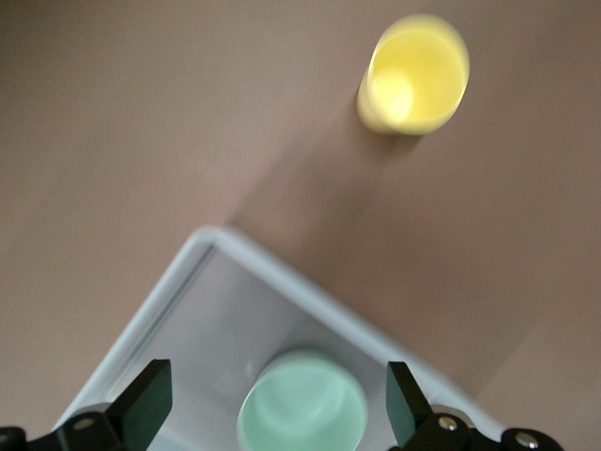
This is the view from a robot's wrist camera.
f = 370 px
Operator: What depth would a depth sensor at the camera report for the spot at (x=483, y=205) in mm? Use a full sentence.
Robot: The distance from the camera to the spot at (x=483, y=205) is 365 millimeters.
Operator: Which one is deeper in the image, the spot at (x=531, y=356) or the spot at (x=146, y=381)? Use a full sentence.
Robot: Of the spot at (x=146, y=381) and the spot at (x=531, y=356), the more distant from the viewpoint is the spot at (x=531, y=356).
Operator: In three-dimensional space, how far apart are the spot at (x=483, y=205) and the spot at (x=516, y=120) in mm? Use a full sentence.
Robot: Between the spot at (x=483, y=205) and the spot at (x=516, y=120), the distance is 87 millimeters.
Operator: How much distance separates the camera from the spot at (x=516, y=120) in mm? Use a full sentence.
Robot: The spot at (x=516, y=120) has a depth from the camera of 353 millimeters.
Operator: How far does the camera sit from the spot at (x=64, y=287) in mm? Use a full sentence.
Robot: Looking through the camera, the spot at (x=64, y=287) is about 349 millimeters away.
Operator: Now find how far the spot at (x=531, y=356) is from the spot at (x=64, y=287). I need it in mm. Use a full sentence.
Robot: The direct distance between the spot at (x=64, y=287) and the spot at (x=531, y=356) works out to 487 millimeters.
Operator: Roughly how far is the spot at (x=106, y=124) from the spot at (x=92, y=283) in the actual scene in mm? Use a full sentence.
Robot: The 3D distance between the spot at (x=106, y=124) and the spot at (x=92, y=283) comes to 151 millimeters.
